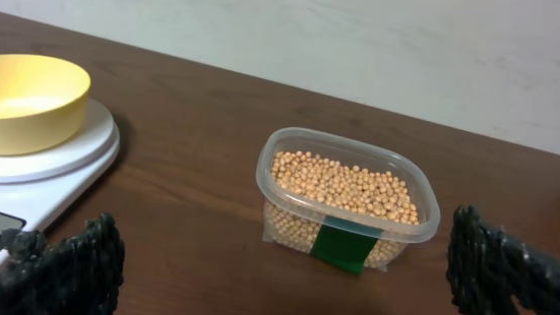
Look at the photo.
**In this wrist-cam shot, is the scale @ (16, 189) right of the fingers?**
no

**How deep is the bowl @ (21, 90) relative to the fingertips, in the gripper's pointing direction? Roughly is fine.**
Around 24 centimeters to go.

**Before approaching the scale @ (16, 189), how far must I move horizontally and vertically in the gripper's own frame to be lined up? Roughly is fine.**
The gripper should go 22 centimeters left and 9 centimeters down.

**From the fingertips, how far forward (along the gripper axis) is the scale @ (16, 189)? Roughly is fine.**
15 centimeters from the fingertips.

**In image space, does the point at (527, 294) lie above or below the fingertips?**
The point at (527, 294) appears below the fingertips in the image.

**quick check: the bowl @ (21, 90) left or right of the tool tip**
Left, I think.

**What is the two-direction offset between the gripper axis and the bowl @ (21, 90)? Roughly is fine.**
In the gripper's frame, pointing the fingers straight at the bowl @ (21, 90) calls for a shift of 26 centimeters left and 3 centimeters down.

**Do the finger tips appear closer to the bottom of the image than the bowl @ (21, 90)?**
Yes.

